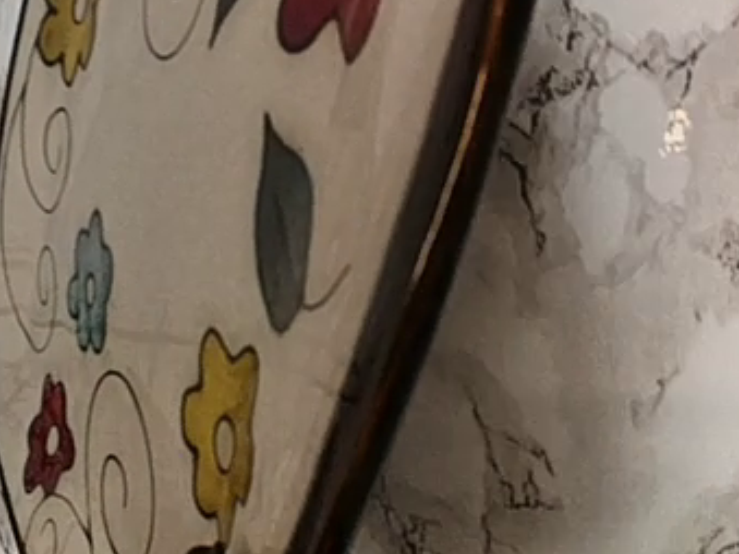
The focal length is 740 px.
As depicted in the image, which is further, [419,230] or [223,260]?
[223,260]

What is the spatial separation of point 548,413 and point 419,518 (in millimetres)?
46

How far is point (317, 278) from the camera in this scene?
7.7 cm

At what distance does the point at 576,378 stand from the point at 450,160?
10.9cm

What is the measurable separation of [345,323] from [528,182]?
95 millimetres

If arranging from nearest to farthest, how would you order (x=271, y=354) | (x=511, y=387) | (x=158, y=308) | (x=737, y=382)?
(x=271, y=354), (x=158, y=308), (x=737, y=382), (x=511, y=387)

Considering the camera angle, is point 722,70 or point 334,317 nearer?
point 334,317

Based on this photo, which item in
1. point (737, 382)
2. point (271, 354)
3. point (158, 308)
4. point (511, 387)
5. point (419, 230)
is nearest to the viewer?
point (419, 230)

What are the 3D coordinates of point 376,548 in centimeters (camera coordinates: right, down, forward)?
(0.3, 7.3, 19.1)

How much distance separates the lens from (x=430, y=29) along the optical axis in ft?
0.21

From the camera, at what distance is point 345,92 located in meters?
0.07

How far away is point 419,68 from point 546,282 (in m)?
0.10

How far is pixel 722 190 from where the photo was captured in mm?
137

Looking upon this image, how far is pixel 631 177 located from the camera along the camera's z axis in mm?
145

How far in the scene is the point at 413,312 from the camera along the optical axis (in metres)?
0.07

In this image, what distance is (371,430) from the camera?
0.225ft

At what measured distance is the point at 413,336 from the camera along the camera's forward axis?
0.07m

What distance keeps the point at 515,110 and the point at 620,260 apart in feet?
0.13

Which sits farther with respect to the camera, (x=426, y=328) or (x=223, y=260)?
(x=223, y=260)

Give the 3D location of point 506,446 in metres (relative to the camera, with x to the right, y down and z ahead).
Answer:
(0.032, 0.040, 0.169)

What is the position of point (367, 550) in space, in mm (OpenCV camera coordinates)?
(1, 74, 192)

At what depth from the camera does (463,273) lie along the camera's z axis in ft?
0.55

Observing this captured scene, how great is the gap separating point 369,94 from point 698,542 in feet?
0.44
